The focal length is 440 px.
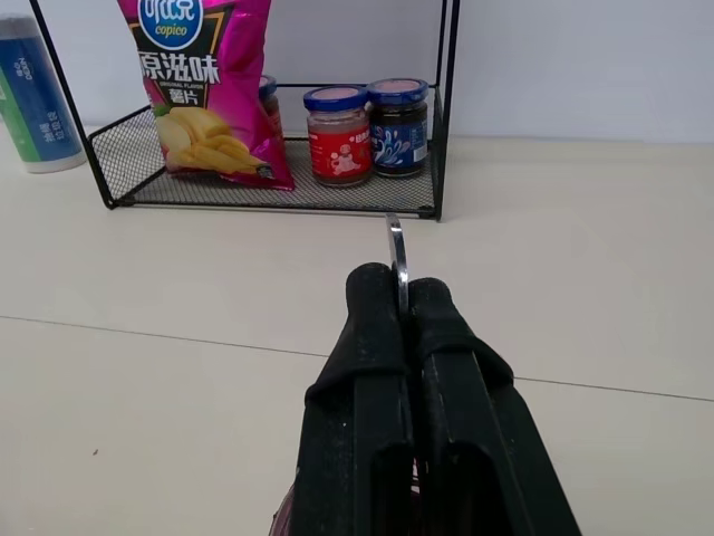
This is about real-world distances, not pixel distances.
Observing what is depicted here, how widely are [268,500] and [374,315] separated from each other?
0.127 metres

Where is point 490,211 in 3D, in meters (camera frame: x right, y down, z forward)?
(0.118, -0.049, 0.374)

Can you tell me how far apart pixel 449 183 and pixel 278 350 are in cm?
25.9

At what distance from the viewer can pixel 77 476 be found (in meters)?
0.182

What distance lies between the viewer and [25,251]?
341 millimetres

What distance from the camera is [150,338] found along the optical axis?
0.252 meters

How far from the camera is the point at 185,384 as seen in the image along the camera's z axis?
222 mm

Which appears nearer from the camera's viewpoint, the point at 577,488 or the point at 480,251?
the point at 577,488

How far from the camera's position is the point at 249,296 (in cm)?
28.4

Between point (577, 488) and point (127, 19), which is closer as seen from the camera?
point (577, 488)

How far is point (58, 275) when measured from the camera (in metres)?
0.312

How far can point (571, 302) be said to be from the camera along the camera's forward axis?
0.269 meters

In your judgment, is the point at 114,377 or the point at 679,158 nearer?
the point at 114,377

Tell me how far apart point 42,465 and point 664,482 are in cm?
25.6

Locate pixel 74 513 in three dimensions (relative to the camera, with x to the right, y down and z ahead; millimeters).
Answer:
(-108, 94, 169)

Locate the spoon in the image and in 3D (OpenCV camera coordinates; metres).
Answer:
[396, 262], at (0.009, -0.001, 0.093)

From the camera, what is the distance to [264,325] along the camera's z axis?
0.851 feet

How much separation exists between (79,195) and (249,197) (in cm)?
17.6
